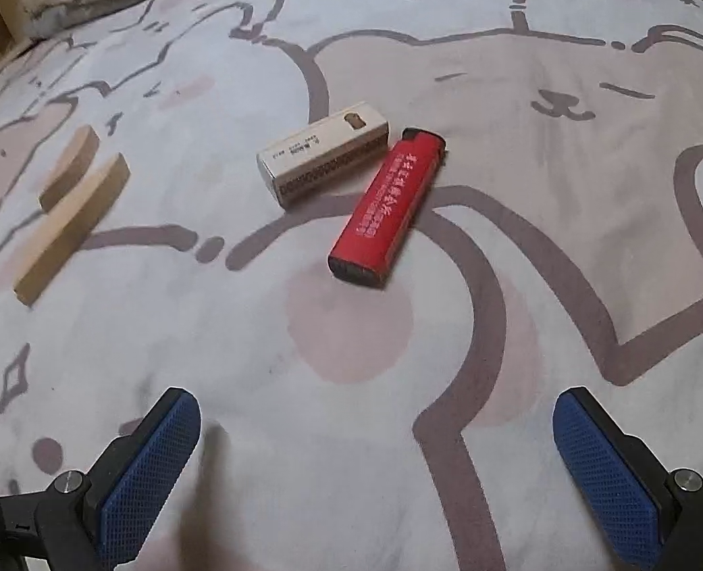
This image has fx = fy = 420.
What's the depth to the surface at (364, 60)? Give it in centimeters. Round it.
23 cm
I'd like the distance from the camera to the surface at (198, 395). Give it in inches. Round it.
5 in
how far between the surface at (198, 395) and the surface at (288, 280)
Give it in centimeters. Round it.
5 cm
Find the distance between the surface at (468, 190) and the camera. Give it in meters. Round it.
0.16 m
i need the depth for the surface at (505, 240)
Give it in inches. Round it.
5 in
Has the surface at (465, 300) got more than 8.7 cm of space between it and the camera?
yes
